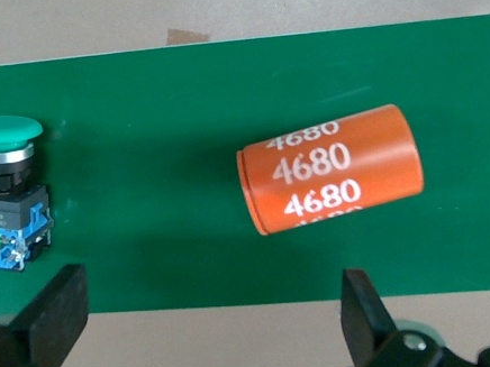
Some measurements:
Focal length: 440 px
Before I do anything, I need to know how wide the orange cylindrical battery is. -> 42 mm
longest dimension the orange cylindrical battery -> 78 mm
